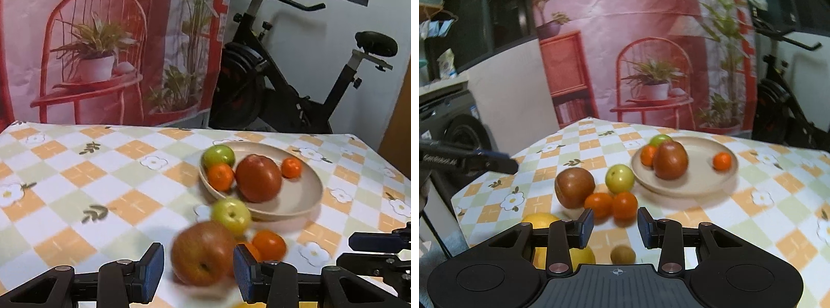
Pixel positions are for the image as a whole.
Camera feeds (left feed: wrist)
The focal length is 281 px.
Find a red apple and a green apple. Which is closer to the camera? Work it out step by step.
Red apple: at (258, 178), depth ≈ 36.0 cm
Green apple: at (218, 156), depth ≈ 40.7 cm
Comparison: 36.0 < 40.7
Closer to the camera: red apple
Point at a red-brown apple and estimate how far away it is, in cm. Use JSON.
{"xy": [202, 258], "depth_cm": 23.2}
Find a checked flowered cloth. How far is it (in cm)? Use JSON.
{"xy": [53, 192], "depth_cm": 35.4}
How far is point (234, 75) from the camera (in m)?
1.402
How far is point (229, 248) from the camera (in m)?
0.246
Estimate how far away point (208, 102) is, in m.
1.442
